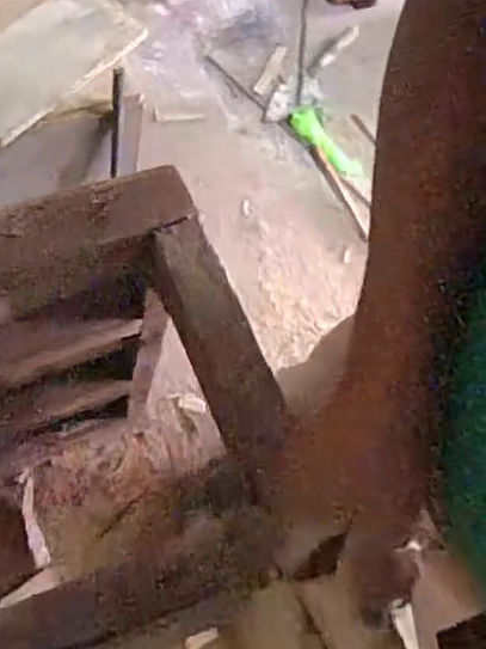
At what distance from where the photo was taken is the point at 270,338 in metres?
1.396

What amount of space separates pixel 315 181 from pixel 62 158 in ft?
3.178

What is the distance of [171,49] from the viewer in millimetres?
1583

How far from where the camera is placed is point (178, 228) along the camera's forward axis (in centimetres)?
56.6

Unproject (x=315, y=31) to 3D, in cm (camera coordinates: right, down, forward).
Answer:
(19.0, -74.7, 169.4)

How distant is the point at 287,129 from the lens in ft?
5.090

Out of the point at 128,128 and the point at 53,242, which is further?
the point at 128,128

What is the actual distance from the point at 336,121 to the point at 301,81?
0.132 meters

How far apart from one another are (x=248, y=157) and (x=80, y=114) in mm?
970

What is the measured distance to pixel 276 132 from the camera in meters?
1.539

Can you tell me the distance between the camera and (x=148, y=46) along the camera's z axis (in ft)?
5.050

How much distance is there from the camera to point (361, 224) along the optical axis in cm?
147.8

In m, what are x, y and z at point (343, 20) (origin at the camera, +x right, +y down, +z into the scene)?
(0.265, -0.794, 1.742)

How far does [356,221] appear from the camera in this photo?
1.470 metres

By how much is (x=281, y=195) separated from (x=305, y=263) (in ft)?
0.572

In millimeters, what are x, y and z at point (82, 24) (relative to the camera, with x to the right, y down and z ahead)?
(-148, -285, 599)

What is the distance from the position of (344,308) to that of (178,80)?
0.643m

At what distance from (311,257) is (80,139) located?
88.0 cm

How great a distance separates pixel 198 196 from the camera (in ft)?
4.862
